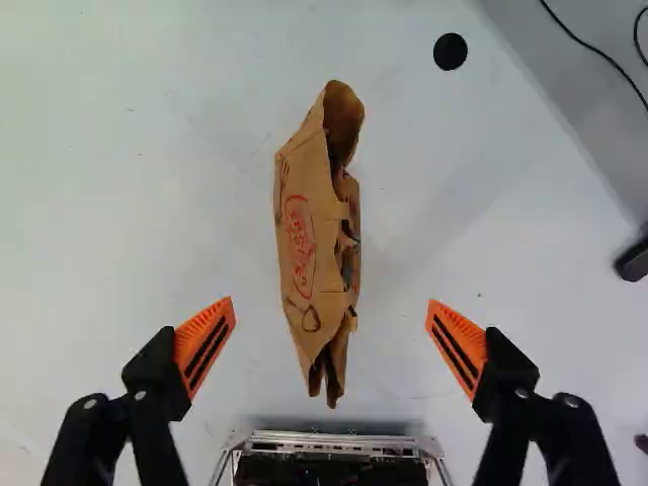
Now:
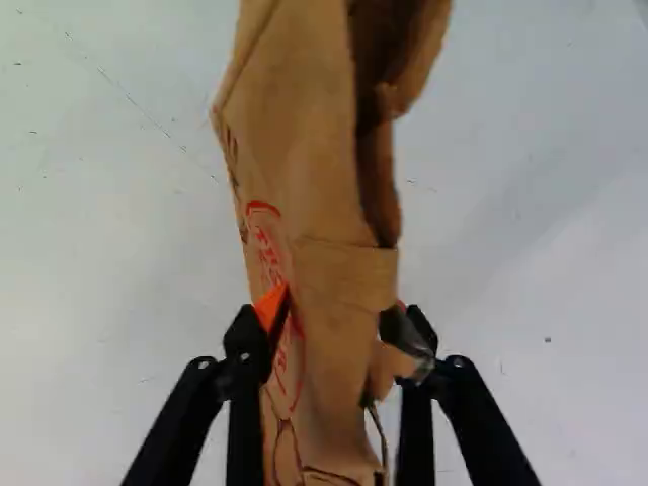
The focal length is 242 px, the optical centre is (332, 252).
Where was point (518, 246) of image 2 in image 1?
[451, 229]
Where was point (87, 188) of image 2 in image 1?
[175, 191]
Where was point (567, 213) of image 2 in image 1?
[481, 208]
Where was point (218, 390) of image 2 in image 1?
on the gripper
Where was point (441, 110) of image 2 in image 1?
[398, 145]
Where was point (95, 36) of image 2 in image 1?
[187, 98]
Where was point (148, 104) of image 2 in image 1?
[219, 140]
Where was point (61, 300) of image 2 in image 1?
[147, 266]
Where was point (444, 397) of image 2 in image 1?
on the gripper
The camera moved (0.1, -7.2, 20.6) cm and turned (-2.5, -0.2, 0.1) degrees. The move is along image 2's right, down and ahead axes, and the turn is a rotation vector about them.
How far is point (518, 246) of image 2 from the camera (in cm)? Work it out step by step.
Same point in image 1: (451, 229)
Lens distortion: small
Without the rotation = (451, 229) rotated by (2.5, 0.2, -0.1) degrees = (453, 218)
Shift in x = 453 − 518 = -65 px
Pixels from centre = 453 − 332 = 121 px
Depth = (focal length × move right − pixels from centre × move ahead) / shift = (242 × 0.1 − 121 × 20.6) / (-65) = (24.2 − 2492.6) / (-65) = -2468.4 / (-65) = 38.0 cm
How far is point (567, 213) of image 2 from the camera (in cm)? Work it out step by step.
Same point in image 1: (481, 208)
Lens distortion: small
Without the rotation = (481, 208) rotated by (2.5, 0.2, -0.1) degrees = (483, 197)
Shift in x = 483 − 567 = -84 px
Pixels from centre = 483 − 332 = 151 px
Depth = (focal length × move right − pixels from centre × move ahead) / shift = (242 × 0.1 − 151 × 20.6) / (-84) = (24.2 − 3110.6) / (-84) = -3086.4 / (-84) = 36.7 cm
